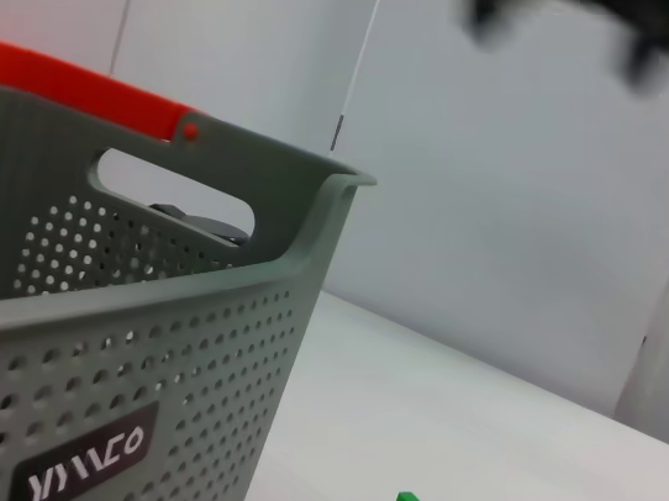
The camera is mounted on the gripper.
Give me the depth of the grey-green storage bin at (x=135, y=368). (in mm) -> 225 millimeters from the camera.
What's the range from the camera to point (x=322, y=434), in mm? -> Point (x=322, y=434) sits about 519 millimeters away.
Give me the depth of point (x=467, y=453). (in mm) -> 566 millimeters, roughly.
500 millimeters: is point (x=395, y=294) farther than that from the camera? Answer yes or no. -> yes
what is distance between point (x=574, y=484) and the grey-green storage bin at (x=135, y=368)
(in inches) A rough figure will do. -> The distance is about 18 inches.
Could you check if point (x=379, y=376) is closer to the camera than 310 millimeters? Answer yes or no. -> no
